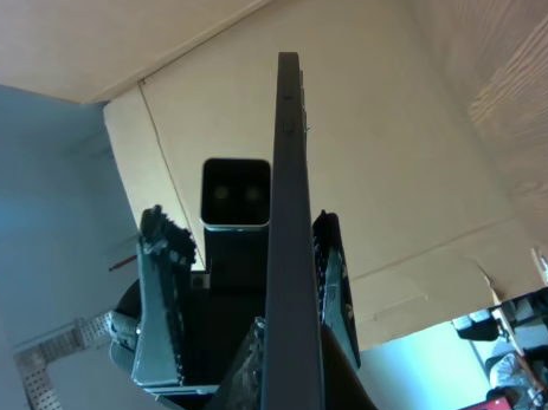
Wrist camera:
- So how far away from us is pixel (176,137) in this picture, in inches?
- 38.6 in.
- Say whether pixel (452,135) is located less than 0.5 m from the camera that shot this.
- No.
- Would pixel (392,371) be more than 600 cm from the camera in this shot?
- No.
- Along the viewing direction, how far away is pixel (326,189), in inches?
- 33.3 in.
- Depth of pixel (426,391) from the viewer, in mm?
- 2959 mm.
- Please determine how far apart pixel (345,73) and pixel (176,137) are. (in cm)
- 44.2 cm.
